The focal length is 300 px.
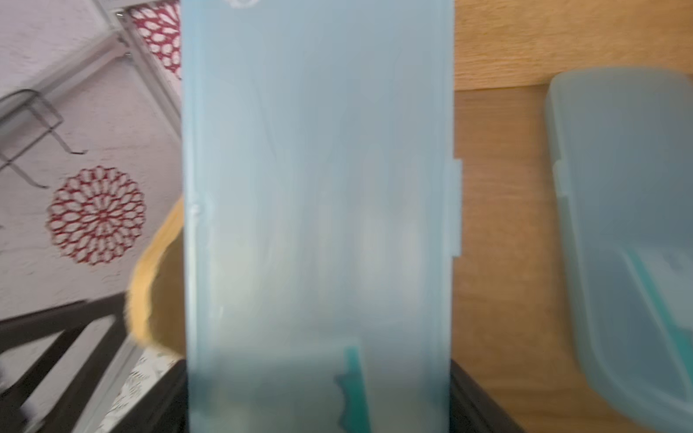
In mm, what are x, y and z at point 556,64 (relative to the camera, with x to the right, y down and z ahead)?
(159, -109, 243)

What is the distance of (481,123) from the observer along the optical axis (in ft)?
0.791

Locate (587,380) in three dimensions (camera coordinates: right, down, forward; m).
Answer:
(0.099, 0.064, 0.135)

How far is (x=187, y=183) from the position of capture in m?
0.067

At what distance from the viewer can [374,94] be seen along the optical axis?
0.229 ft

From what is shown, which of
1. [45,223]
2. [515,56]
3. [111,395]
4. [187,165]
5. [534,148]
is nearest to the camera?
[187,165]

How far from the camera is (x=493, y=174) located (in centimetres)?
21.0

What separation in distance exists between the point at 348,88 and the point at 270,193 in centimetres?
2.9

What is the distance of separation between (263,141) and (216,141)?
1.1 centimetres

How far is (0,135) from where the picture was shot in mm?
341

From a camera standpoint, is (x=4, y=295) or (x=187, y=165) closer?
(x=187, y=165)

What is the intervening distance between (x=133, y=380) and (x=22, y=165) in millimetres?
368

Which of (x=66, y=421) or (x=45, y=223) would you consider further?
(x=45, y=223)

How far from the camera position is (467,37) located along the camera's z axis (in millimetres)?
238

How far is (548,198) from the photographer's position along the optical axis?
0.631 ft

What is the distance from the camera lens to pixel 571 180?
0.588 ft

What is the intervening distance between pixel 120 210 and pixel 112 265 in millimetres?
103

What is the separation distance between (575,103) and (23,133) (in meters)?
0.636

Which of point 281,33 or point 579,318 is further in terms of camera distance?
point 579,318

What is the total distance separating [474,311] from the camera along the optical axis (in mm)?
158

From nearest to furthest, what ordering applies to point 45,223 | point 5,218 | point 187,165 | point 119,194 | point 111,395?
1. point 187,165
2. point 5,218
3. point 45,223
4. point 111,395
5. point 119,194

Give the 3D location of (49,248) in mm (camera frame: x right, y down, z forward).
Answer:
(-487, 49, 431)

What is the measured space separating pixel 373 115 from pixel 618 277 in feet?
0.465
